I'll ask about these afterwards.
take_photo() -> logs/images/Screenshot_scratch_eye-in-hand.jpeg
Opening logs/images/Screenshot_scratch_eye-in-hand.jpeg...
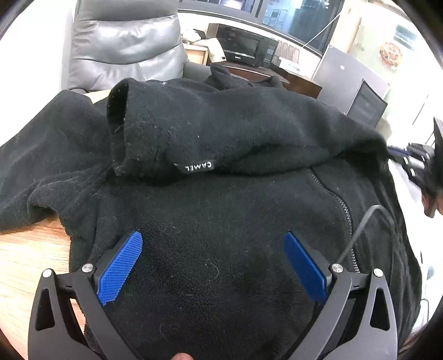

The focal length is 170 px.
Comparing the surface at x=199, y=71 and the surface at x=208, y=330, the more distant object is the surface at x=199, y=71.
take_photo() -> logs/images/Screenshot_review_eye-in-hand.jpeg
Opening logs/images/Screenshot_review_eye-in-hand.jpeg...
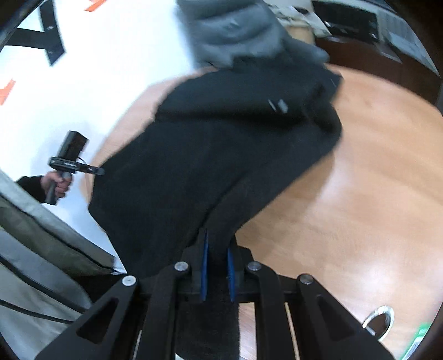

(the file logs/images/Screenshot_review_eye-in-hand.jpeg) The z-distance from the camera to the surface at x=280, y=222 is 264 millimetres.
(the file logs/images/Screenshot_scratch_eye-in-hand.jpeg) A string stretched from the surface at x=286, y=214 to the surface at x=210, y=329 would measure 115 millimetres.
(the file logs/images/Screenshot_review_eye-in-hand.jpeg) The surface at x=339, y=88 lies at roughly 302 millimetres from the camera.
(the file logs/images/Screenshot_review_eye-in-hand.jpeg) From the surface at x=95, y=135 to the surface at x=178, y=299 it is 986 millimetres.
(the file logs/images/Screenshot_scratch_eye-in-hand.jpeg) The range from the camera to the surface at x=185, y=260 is 110 millimetres.
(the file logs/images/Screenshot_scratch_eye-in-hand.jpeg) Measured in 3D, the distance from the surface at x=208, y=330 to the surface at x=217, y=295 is 26 millimetres.
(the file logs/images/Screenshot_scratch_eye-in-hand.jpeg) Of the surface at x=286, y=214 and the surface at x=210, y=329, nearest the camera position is the surface at x=210, y=329.
